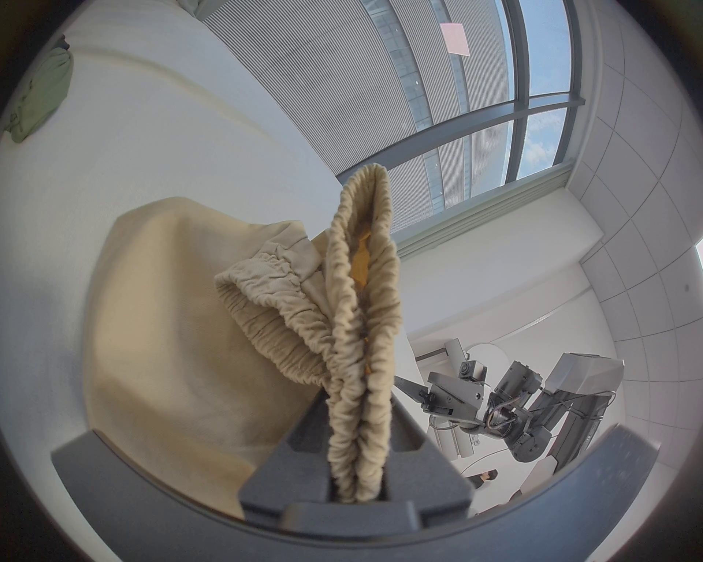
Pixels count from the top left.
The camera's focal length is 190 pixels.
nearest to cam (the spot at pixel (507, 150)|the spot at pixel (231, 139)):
The spot at pixel (231, 139).
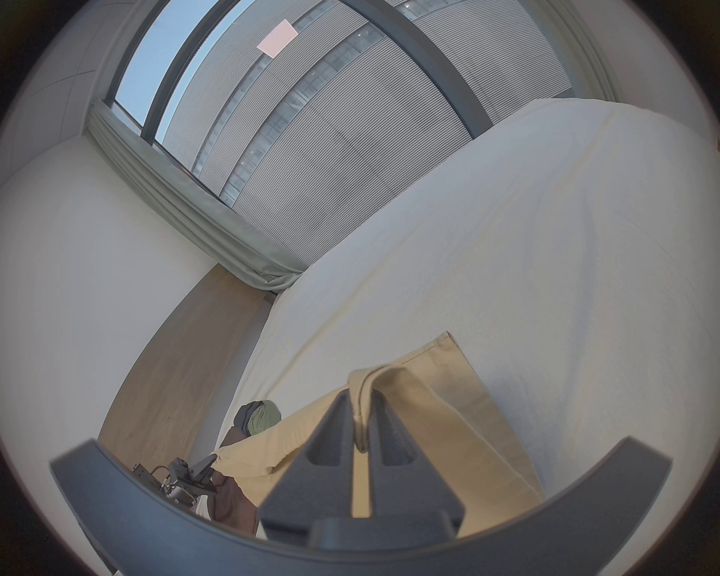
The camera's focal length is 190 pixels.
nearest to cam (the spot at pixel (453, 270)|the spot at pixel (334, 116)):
The spot at pixel (453, 270).
